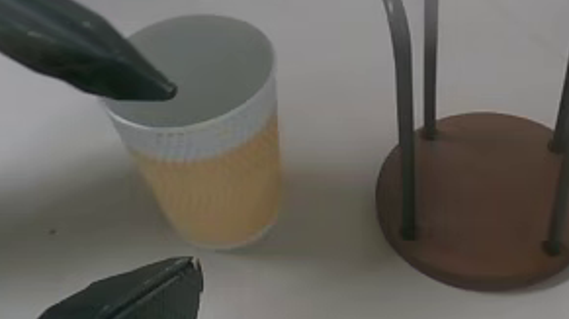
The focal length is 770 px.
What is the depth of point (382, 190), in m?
0.370
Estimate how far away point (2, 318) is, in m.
0.336
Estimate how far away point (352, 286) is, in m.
0.338
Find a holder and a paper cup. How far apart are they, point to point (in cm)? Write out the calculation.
Holder: pixel (505, 218), depth ≈ 35.5 cm
Paper cup: pixel (204, 149), depth ≈ 29.6 cm
Offset in the image plane ≈ 12.7 cm
Depth offset = 35.5 - 29.6 = 5.9 cm
Distance = √(offset in the image plane² + depth offset²) = √(12.7² + 5.9²) = 14.0 cm
